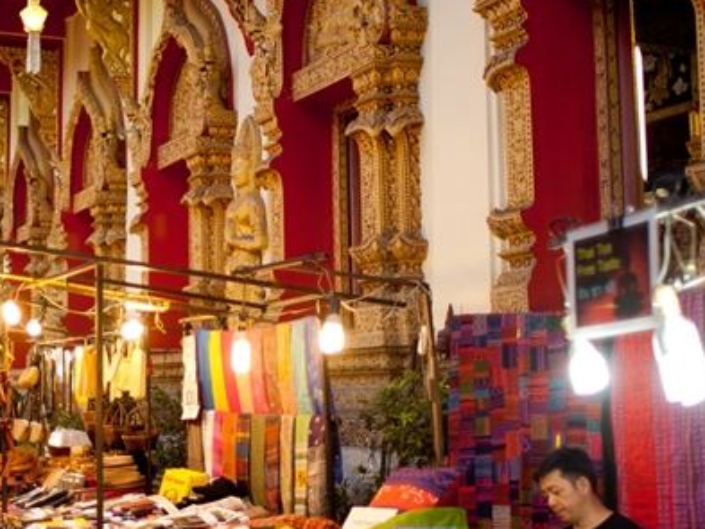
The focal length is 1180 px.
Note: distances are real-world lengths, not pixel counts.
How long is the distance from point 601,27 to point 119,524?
401cm

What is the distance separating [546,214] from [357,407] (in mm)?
2108

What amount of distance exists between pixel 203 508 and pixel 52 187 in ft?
27.3

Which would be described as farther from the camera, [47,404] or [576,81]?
[47,404]

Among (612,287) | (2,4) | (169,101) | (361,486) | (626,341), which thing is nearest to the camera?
(612,287)

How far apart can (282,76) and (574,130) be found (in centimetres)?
294

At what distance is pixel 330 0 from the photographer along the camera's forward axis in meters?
8.34

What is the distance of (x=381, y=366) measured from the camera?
7408 millimetres

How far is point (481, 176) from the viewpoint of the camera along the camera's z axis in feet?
21.9

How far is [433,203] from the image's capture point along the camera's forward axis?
7.12 meters

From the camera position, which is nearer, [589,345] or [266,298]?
[589,345]

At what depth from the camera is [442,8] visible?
23.3 feet

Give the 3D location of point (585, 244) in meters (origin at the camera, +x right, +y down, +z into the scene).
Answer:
(0.84, -0.07, 4.47)

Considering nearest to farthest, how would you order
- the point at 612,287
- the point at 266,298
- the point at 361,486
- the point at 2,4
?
the point at 612,287 → the point at 361,486 → the point at 266,298 → the point at 2,4

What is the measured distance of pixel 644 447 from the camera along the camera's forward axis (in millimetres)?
5151

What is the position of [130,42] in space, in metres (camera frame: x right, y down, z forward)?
(-2.23, -2.23, 11.75)

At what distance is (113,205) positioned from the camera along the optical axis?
12.4 metres

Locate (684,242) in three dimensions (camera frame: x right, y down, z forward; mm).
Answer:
(1404, -89, 5297)

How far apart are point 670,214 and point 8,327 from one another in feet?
26.0

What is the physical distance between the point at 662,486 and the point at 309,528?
2199 millimetres

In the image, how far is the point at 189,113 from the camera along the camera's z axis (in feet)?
34.8

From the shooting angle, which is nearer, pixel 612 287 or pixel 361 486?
pixel 612 287

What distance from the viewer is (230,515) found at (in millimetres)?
7365
